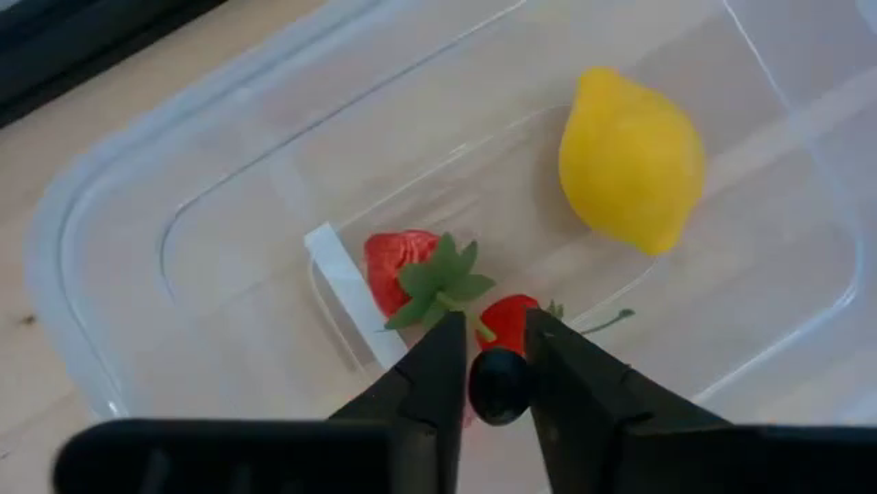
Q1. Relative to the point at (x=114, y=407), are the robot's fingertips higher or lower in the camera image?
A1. Higher.

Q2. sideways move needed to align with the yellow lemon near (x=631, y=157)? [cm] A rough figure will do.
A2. 5 centimetres to the right.

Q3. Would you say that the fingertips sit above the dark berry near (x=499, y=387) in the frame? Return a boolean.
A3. True.

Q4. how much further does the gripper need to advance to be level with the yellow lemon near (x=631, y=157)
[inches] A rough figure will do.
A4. 2 inches.

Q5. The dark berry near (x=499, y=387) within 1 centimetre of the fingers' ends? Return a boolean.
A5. False

